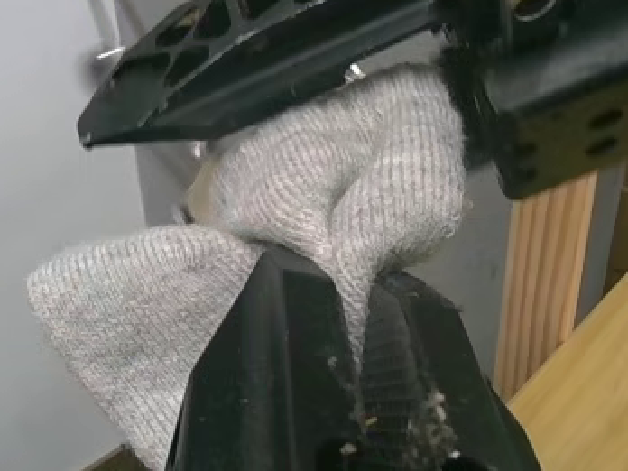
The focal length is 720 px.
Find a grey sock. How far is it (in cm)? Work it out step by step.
Location: (286, 215)
Opposite edges: (74, 374), (464, 147)
Size in the image = sqrt((464 - 74)^2 + (374 - 147)^2) = 451 px
Actual size ≈ 6.8 cm
Distance = focal length * actual size / size in the image = 720 * 6.8 / 451 = 10.9 cm
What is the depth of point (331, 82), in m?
0.119
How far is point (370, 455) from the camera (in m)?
0.072
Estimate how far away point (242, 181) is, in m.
0.113
